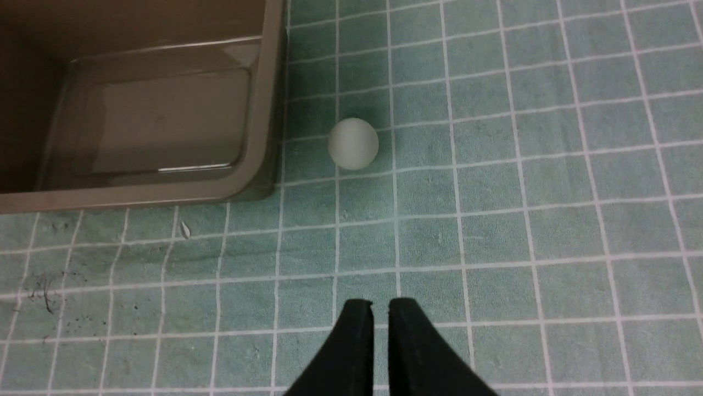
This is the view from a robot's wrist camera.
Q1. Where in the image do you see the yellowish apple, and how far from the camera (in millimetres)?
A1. I don't see the yellowish apple anywhere in the frame.

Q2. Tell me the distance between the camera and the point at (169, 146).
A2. 460 mm.

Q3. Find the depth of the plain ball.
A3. 381 mm.

